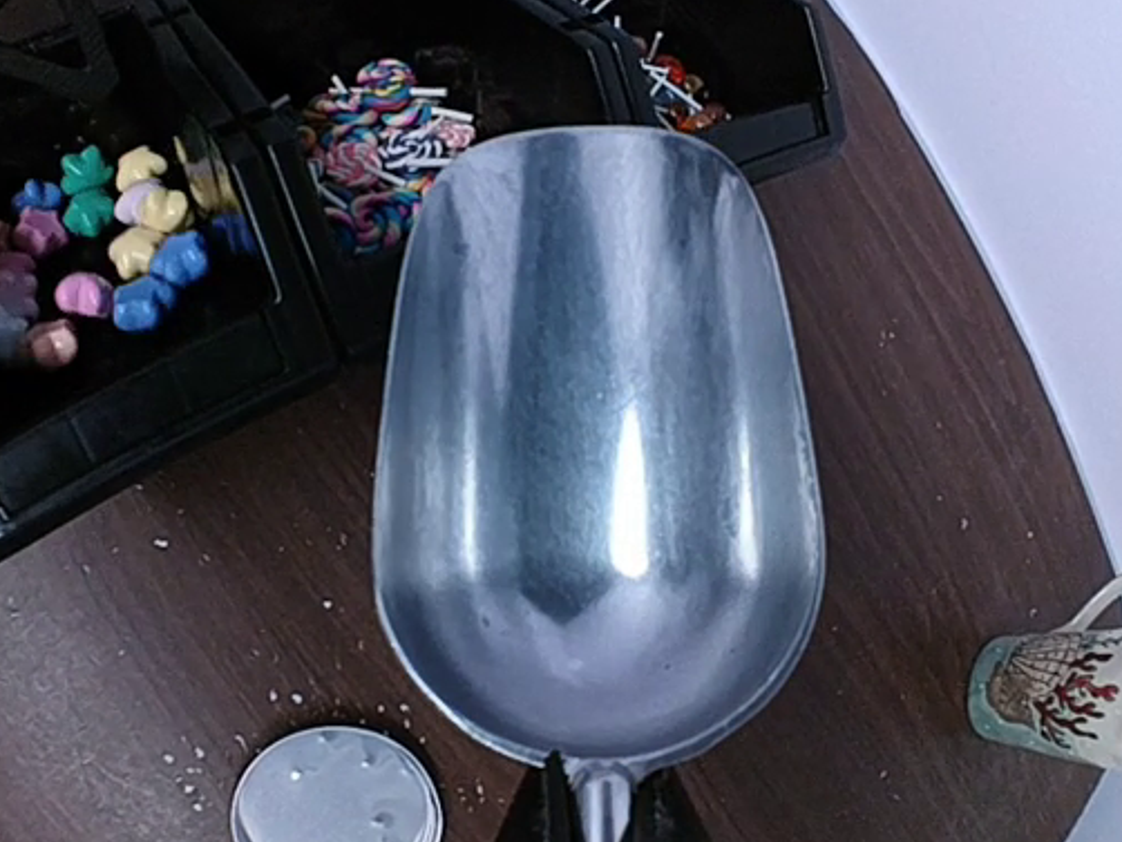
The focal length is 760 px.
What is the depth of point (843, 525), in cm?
41.3
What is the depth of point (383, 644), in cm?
29.6
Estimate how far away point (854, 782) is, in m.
0.386
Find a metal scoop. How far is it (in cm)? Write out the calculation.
Location: (602, 517)
Edges: (374, 549), (819, 505)
Apparent size = √((819 - 374)² + (549 - 505)²) = 447 px
Physical size ≈ 5.9 cm
Depth = focal length × physical size / apparent size = 760 × 5.9 / 447 = 10.0 cm
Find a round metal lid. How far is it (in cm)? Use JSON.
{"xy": [338, 818], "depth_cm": 26.9}
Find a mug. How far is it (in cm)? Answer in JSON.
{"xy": [1073, 693], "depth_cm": 36.0}
